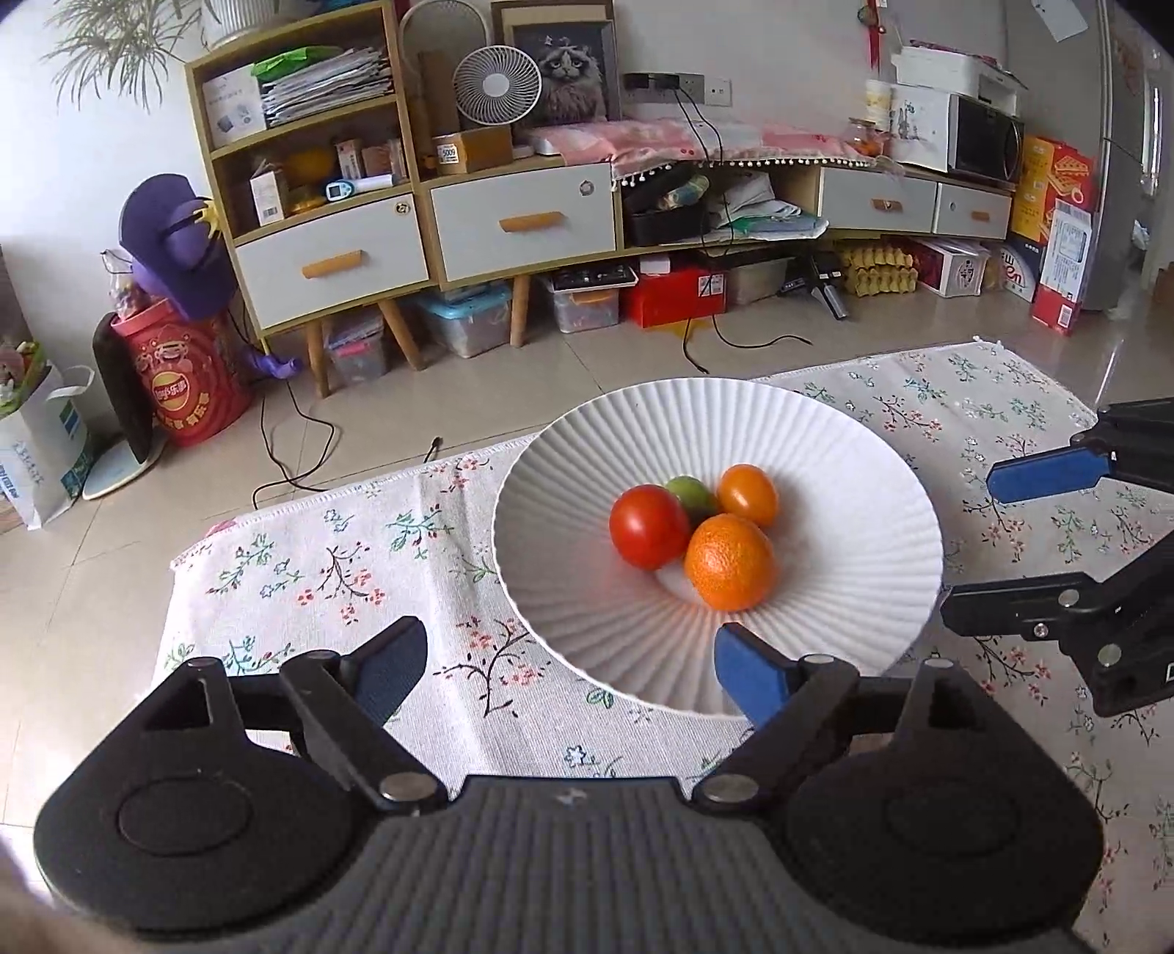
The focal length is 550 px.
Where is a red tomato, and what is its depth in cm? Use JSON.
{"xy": [650, 521], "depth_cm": 22.8}
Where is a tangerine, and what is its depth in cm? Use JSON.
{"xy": [731, 568], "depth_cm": 21.1}
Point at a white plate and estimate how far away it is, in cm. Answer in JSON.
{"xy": [858, 538], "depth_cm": 23.3}
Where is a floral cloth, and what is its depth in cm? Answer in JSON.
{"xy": [320, 571], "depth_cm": 28.1}
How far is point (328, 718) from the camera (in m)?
0.074
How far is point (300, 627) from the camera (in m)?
0.254
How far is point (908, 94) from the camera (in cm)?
101.5
